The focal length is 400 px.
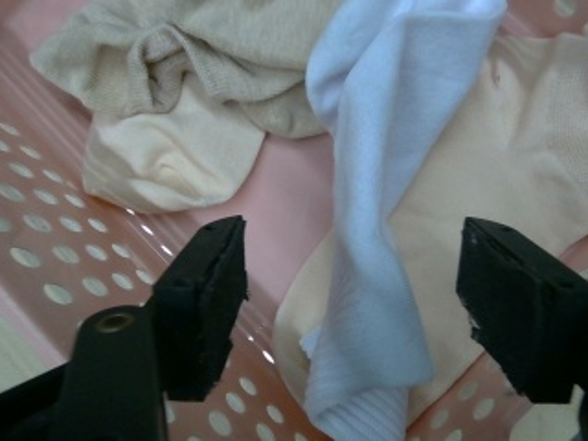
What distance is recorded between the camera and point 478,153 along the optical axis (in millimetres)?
166

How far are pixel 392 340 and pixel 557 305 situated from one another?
0.179ft

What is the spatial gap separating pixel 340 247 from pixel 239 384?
7.0cm

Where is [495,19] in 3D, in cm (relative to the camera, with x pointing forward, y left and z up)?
(13.4, -7.0, 7.0)

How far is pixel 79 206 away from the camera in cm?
17.3

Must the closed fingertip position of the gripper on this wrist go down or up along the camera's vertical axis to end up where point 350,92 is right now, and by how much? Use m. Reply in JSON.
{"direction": "up", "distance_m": 0.048}

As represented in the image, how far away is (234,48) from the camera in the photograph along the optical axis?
0.513 ft

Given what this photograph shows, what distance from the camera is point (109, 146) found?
0.18m

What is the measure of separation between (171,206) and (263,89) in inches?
2.48

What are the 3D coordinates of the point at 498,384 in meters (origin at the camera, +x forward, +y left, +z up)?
(0.134, -0.071, -0.057)

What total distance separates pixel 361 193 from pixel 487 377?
86 millimetres

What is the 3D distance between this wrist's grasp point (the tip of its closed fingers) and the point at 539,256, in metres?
0.05

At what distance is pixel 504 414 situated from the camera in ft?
0.40

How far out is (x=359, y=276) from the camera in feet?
0.39

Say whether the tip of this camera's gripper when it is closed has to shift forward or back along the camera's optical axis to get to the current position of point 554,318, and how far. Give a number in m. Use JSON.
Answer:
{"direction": "back", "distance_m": 0.047}

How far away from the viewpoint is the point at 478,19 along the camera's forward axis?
0.437 feet

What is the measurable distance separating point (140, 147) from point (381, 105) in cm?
11.0

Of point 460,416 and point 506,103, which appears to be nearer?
point 460,416

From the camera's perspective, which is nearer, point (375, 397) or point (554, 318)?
point (554, 318)

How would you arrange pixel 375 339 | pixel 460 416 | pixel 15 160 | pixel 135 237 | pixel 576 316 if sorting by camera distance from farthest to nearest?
pixel 135 237 → pixel 15 160 → pixel 460 416 → pixel 375 339 → pixel 576 316

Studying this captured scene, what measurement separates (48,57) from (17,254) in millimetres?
92

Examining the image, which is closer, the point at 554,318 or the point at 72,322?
the point at 554,318

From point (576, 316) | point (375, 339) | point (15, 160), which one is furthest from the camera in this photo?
point (15, 160)

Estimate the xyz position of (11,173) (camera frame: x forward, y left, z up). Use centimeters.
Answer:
(15.2, 10.3, 1.7)

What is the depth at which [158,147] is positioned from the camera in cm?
18.1

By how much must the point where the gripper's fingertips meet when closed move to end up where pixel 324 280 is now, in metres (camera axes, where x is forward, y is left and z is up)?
(0.059, 0.002, -0.019)

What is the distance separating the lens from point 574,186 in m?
0.15
